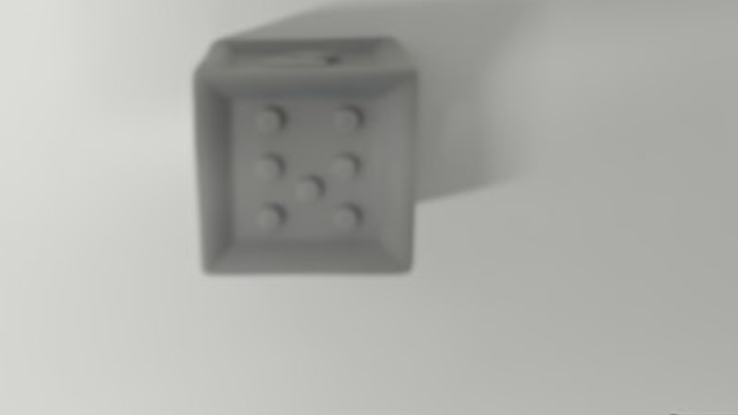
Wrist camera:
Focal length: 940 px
Depth to the grey cube, please. Give it in inches.
About 9.1 inches.

How wide should I open the fingers to get around the grey cube? Give it in inches.
Approximately 2.1 inches.

